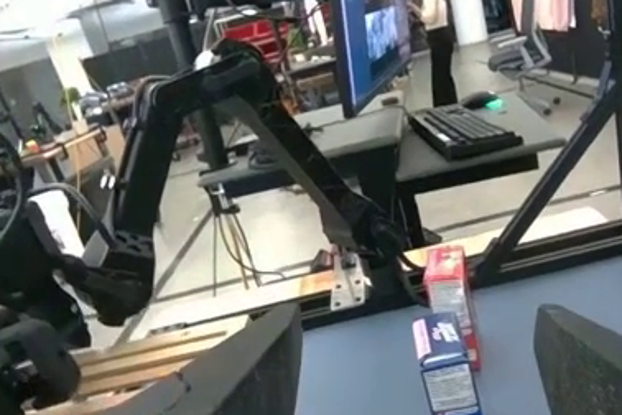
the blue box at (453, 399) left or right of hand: right
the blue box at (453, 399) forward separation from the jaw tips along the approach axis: 0.267 metres
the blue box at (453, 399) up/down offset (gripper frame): 0.220 metres down
